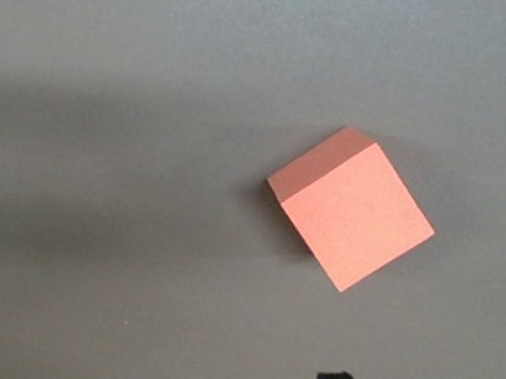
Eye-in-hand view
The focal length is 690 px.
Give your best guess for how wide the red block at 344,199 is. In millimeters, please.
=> 58
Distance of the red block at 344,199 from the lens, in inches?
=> 14.2
